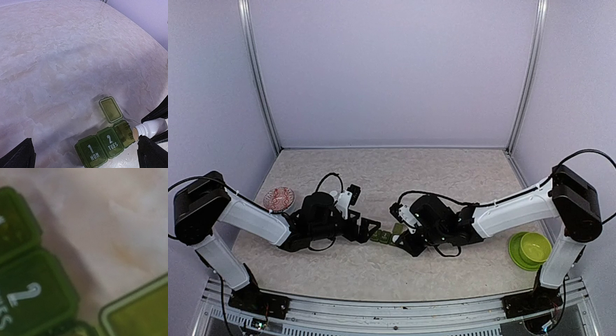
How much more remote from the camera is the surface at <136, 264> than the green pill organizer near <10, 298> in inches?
Roughly 1.2 inches farther from the camera.

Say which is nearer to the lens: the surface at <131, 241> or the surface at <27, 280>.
It's the surface at <27, 280>.

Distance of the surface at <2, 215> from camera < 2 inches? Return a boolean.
false

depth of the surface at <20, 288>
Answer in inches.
It's roughly 4.7 inches from the lens.

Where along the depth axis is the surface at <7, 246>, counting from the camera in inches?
Looks like 4.9 inches.

